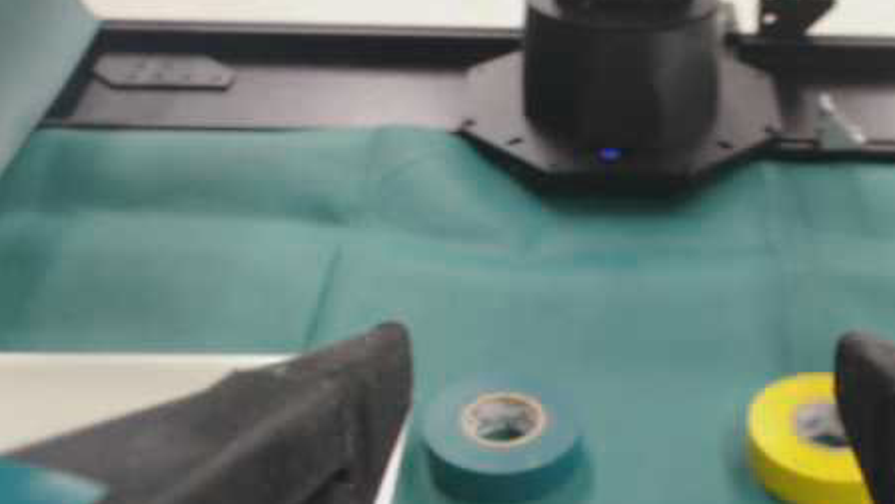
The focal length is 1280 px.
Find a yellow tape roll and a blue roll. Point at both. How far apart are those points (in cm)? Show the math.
Yellow tape roll: at (804, 459), depth ≈ 55.8 cm
Blue roll: at (502, 433), depth ≈ 58.5 cm
Offset in the image plane ≈ 13.5 cm
Depth offset = 58.5 - 55.8 = 2.7 cm
Straight-line distance = √(offset in the image plane² + depth offset²) = √(13.5² + 2.7²) = 13.8 cm
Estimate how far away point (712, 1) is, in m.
0.78
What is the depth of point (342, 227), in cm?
72.7
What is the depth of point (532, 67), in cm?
78.4
